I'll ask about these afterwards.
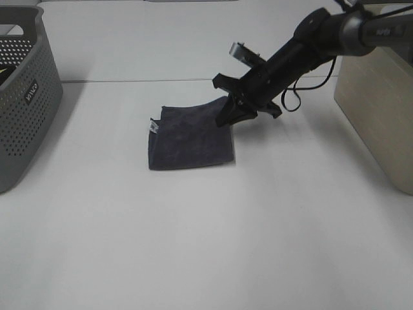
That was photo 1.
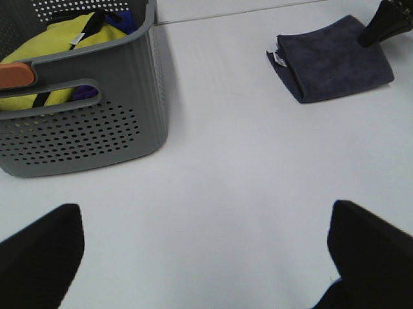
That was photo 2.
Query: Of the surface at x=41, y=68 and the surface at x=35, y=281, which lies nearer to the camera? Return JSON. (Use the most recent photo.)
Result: {"result": "surface at x=35, y=281"}
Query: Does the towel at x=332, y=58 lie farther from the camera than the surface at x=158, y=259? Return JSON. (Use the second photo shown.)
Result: {"result": true}
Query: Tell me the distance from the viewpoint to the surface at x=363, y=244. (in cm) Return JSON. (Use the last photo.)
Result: {"result_cm": 10.0}
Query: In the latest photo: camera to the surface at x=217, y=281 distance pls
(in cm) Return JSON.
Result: {"result_cm": 33.3}
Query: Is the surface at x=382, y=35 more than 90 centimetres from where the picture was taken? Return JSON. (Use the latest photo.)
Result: {"result": false}
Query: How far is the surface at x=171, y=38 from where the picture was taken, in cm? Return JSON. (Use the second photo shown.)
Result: {"result_cm": 62.2}
